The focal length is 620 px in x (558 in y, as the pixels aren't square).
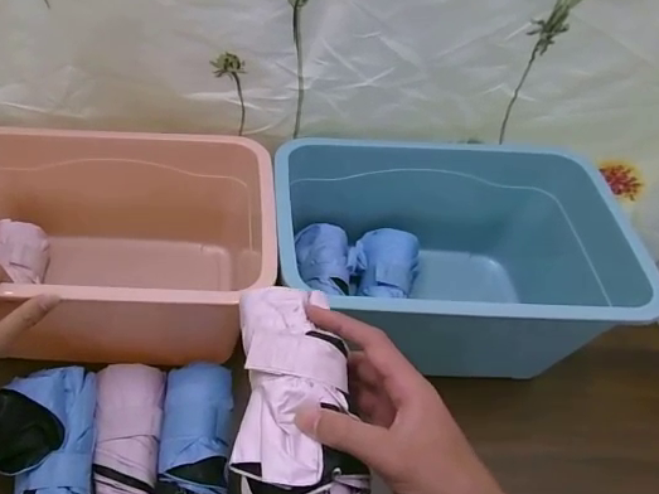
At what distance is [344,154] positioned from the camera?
2.151 ft

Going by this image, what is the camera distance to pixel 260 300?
16.59 inches

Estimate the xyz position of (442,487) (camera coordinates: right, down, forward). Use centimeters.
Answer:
(5.8, 14.1, 35.1)

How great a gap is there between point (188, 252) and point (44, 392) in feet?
0.873

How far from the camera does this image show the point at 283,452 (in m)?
0.352

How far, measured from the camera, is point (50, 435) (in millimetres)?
489

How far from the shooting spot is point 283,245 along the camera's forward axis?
1.794 ft

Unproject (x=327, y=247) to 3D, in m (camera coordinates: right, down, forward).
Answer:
(-0.003, 0.000, 0.699)

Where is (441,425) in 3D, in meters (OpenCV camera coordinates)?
(0.061, 0.111, 0.374)

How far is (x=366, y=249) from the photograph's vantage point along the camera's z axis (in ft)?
2.349

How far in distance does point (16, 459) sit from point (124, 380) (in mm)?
122

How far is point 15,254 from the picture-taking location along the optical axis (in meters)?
0.596

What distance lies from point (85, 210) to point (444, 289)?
433mm

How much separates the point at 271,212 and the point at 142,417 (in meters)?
0.235

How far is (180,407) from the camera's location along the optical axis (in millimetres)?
557

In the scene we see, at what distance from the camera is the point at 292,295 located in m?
0.423

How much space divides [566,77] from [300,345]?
49.7cm

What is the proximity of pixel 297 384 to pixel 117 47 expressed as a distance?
40.8cm
